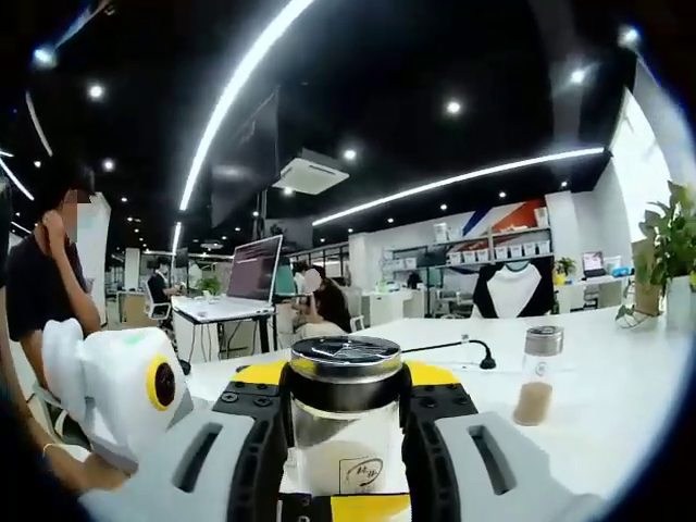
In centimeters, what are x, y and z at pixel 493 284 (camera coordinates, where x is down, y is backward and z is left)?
(12.0, -100.8, -76.4)

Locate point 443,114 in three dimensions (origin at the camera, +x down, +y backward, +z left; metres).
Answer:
(-1.863, -2.290, -1.240)

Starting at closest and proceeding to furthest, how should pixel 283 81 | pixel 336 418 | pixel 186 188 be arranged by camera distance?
pixel 336 418
pixel 283 81
pixel 186 188

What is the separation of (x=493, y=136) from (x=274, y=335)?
3.840 metres

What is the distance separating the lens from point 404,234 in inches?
223.08

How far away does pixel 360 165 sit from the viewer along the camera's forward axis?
361.3cm

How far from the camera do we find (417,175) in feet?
12.835

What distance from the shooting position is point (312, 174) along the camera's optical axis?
10.337 ft

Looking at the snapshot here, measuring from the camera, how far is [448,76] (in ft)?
5.431

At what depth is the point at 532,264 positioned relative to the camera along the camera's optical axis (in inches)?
32.97

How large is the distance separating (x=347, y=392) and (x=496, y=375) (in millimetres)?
407

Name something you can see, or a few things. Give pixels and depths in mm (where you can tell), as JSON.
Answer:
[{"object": "seasoning bottle", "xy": [345, 429], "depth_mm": 82}, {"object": "table", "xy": [609, 402]}]

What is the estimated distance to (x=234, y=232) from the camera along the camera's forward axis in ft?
16.685

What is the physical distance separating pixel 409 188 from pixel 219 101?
357.3 cm

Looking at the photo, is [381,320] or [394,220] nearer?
[381,320]

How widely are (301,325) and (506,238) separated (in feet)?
14.588

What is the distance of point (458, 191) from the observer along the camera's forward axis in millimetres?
4573

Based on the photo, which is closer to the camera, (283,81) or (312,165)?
(283,81)
